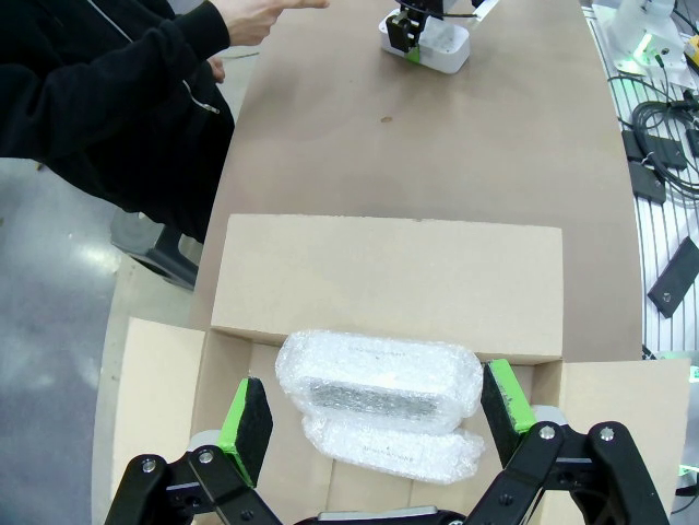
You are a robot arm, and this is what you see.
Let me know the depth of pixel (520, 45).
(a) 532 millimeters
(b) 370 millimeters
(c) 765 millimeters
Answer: (a) 532 millimeters
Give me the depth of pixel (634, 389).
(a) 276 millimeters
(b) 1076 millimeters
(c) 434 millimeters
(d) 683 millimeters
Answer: (a) 276 millimeters
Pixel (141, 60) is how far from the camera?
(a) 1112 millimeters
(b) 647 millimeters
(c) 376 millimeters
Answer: (c) 376 millimeters
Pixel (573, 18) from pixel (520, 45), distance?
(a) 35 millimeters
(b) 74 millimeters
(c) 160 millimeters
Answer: (c) 160 millimeters
